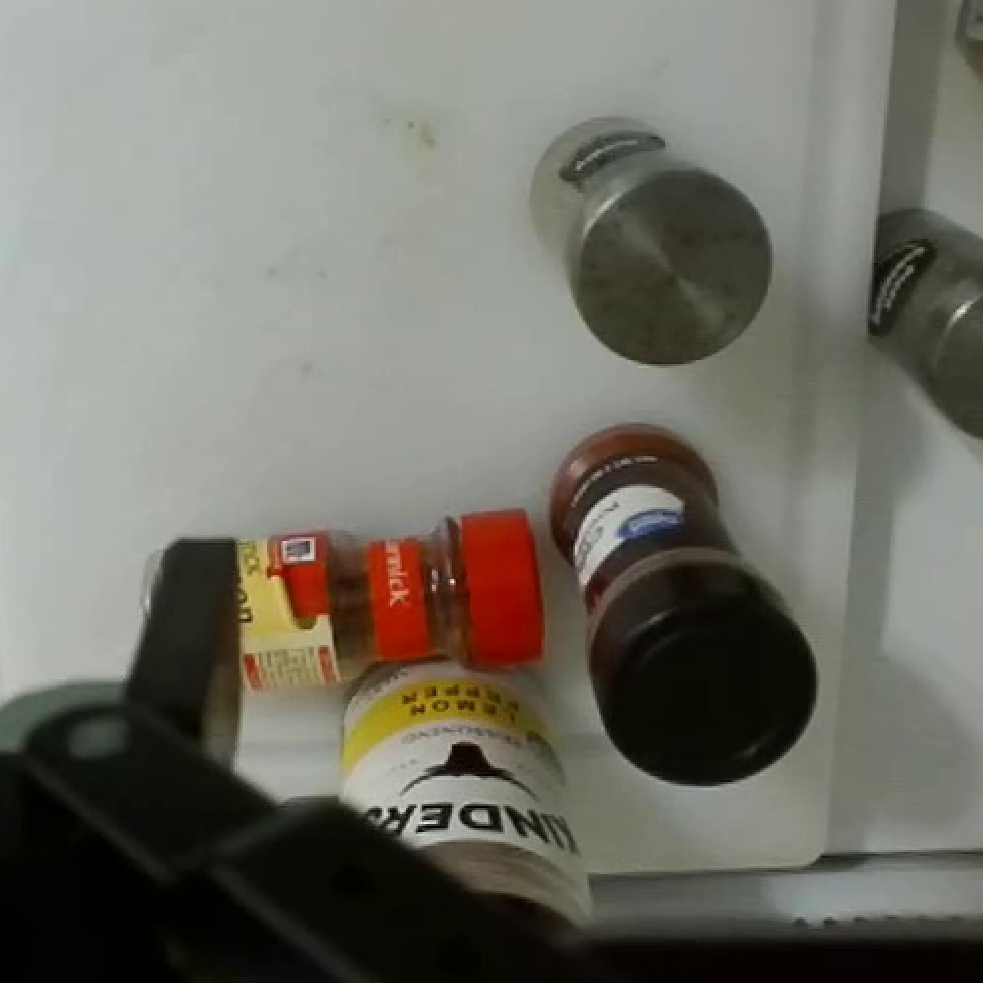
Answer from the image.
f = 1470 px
The picture puts the upright black-capped shaker seen at (680,600) at a depth of 34 centimetres.
Measured point to point, the red-capped mccormick spice bottle seen at (354,600) and the metal-lidded jar seen at (660,244) are 14 centimetres apart.
The width across the metal-lidded jar seen at (660,244) works out to 4 centimetres.
Looking at the metal-lidded jar seen at (660,244) and the red-capped mccormick spice bottle seen at (354,600), the one further back is the red-capped mccormick spice bottle.
